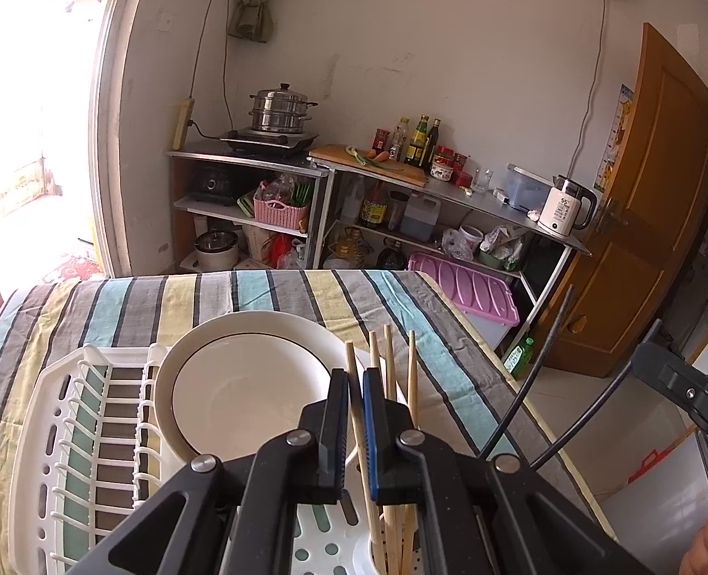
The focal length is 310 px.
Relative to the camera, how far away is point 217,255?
1381 mm

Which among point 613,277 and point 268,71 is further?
point 268,71

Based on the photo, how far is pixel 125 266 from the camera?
1087 mm

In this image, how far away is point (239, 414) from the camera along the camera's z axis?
19.7 centimetres

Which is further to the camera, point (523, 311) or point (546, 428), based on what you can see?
point (523, 311)

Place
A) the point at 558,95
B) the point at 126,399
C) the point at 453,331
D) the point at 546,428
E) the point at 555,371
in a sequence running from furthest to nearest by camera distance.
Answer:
the point at 555,371 > the point at 558,95 > the point at 453,331 > the point at 546,428 > the point at 126,399

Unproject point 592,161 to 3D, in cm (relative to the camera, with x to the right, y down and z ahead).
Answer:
(128.6, -70.0, 118.9)

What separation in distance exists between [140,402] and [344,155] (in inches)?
43.76

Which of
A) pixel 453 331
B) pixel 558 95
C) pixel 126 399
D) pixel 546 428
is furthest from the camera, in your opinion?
pixel 558 95

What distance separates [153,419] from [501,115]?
5.382ft

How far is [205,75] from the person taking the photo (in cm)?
104.4

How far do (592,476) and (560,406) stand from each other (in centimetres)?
44.2

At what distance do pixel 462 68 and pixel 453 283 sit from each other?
41.58 inches

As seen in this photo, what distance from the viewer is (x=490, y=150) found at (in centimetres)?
129.9

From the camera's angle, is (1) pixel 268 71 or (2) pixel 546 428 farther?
(1) pixel 268 71

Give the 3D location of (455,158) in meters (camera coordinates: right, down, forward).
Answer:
(0.487, -0.627, 1.332)

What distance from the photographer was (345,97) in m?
1.307

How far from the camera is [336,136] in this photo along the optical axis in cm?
140.9

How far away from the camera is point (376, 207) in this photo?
1.422 metres

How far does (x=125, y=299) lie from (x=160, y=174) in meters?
1.064

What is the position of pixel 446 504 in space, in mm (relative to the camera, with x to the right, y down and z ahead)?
(20, 47, 53)

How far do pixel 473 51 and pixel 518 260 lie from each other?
109.2 centimetres

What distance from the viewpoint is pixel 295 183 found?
1172 mm
